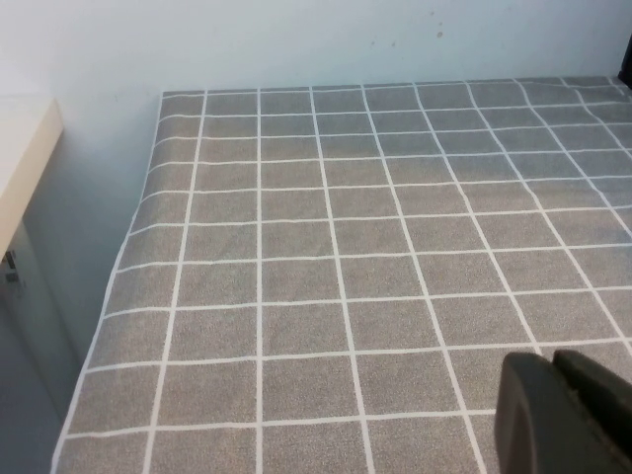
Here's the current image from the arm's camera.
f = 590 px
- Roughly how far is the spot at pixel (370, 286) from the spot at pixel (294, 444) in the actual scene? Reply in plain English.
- Straight line: 4.7 in.
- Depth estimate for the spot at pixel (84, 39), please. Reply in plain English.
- Roughly 21.4 in.
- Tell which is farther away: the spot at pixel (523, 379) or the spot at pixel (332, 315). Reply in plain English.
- Looks like the spot at pixel (332, 315).
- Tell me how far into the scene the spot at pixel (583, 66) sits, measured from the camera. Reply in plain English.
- That's 24.3 in.
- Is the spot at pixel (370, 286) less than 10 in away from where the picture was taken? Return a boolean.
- false
